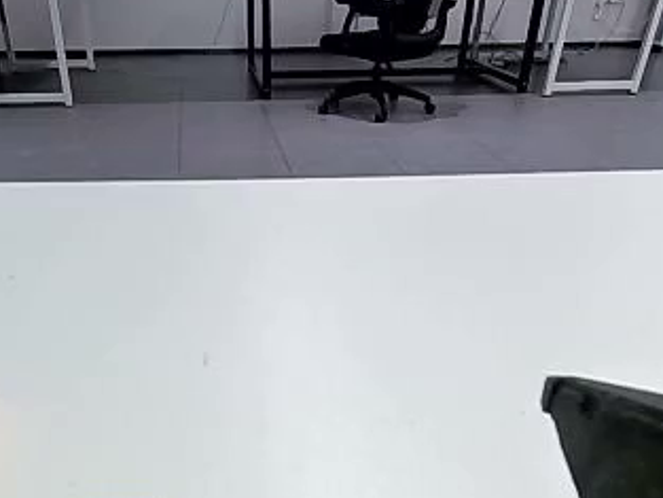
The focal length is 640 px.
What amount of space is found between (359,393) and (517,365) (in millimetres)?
65

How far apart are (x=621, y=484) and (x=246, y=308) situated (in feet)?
0.697

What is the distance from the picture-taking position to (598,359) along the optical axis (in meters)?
0.260

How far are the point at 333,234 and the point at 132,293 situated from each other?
11.3 cm

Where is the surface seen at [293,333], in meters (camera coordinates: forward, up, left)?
(0.263, -0.035, 0.016)

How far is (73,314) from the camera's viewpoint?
27.0cm

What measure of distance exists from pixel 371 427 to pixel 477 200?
21.6 centimetres

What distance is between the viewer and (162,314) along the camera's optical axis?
0.273m

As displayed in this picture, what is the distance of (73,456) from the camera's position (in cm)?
19.7

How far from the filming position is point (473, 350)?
257 millimetres

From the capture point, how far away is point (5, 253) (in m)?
0.317

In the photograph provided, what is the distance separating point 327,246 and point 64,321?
0.135 meters

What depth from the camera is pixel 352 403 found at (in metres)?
0.226

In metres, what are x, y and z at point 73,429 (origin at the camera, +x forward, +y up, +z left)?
(0.209, -0.061, 0.088)

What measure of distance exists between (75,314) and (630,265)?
0.269 metres

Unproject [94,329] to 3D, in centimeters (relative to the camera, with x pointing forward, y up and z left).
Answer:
(26.1, -3.4, 10.0)

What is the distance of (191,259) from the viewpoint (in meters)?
0.317

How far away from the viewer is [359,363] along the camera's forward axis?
24.6 centimetres
